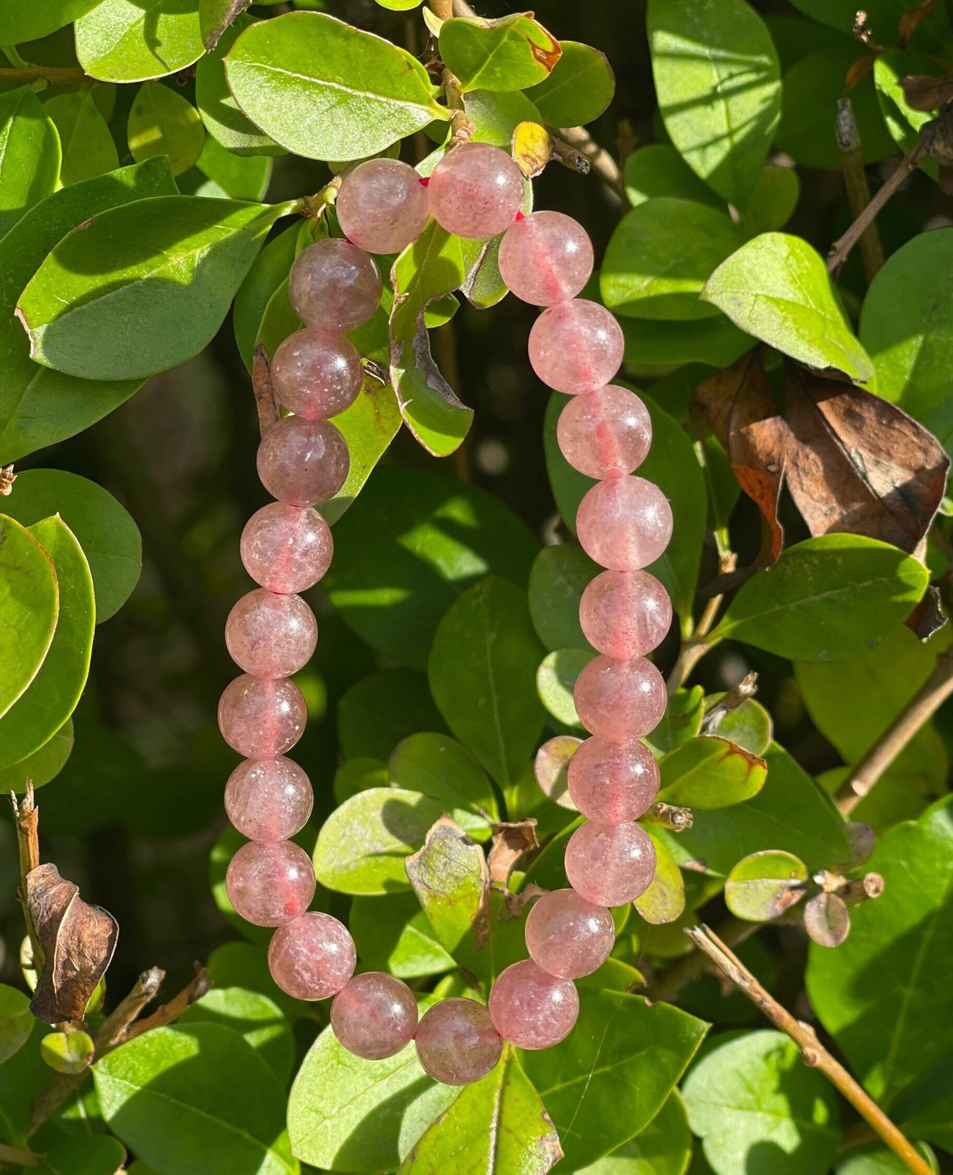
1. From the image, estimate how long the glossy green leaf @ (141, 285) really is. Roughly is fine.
1 inch
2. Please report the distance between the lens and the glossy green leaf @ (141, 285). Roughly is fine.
6 inches
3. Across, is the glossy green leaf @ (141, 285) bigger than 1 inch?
Nope
